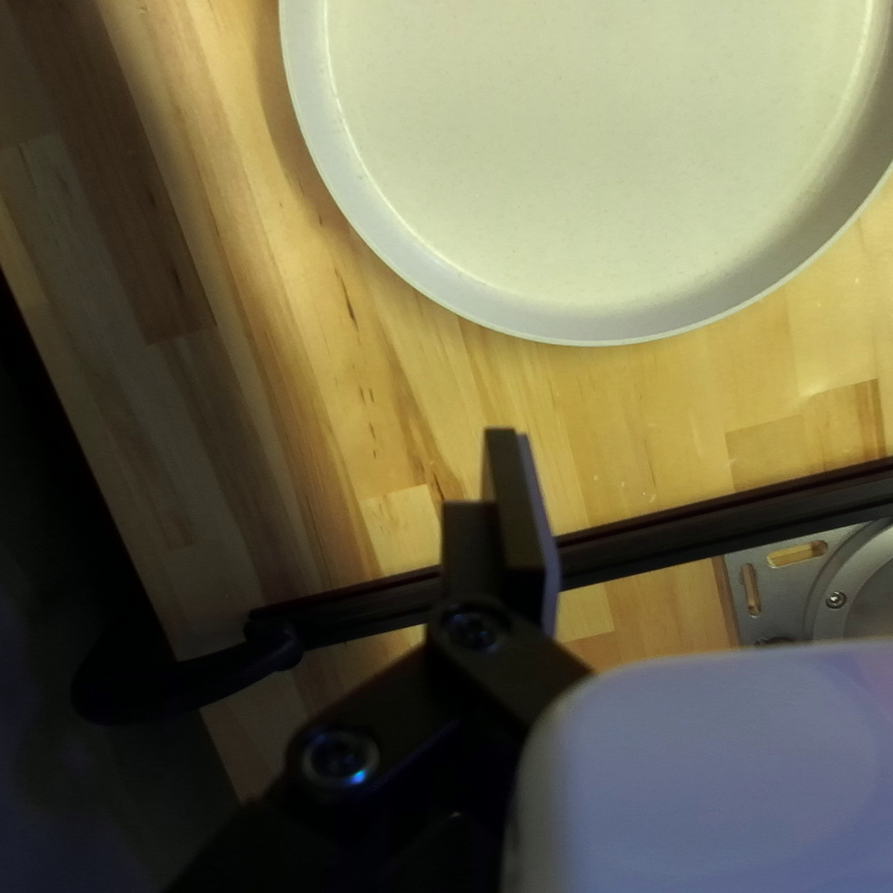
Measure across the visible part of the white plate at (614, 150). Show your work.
Actual span ~ 22.4 cm
Opposite edges: (319, 172), (887, 172)
Span in pixels = 887 - 319 = 568 px
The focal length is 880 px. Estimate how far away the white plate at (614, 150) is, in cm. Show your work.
Depth = focal length * actual span / span in pixels = 880 * 22.4 / 568 = 34.7 cm
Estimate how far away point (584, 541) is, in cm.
42.7
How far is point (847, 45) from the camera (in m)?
0.343
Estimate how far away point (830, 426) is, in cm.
40.3
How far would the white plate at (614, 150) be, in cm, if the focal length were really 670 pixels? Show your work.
Depth = focal length * actual span / span in pixels = 670 * 22.4 / 568 = 26.4 cm
